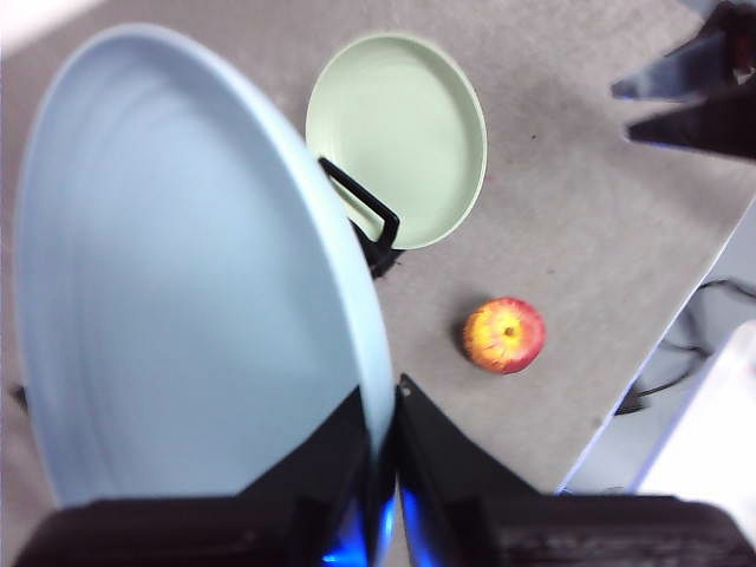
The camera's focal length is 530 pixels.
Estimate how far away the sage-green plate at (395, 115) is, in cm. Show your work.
True span ~ 18.9 cm
Edge pixels: (339, 54), (470, 208)
Span in the image = sqrt((470 - 339)**2 + (208 - 54)**2) = 202 px
Depth = focal length * true span / span in the image = 530 * 18.9 / 202 = 49.6 cm
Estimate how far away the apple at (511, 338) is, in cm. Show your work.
True span ~ 6.9 cm
Edge pixels: (469, 317), (538, 352)
Span in the image = sqrt((538 - 469)**2 + (352 - 317)**2) = 77 px
Depth = focal length * true span / span in the image = 530 * 6.9 / 77 = 47.5 cm
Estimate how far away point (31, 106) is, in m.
0.618
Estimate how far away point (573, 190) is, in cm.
62.6
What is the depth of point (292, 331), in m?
0.149
